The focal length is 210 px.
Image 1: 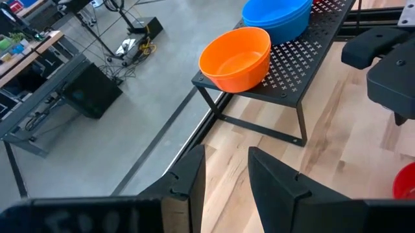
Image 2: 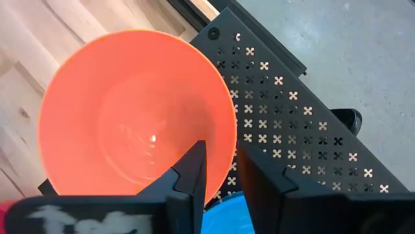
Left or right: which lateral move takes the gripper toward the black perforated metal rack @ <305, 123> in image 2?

Right.

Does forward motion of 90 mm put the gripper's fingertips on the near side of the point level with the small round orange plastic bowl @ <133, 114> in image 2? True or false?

False.

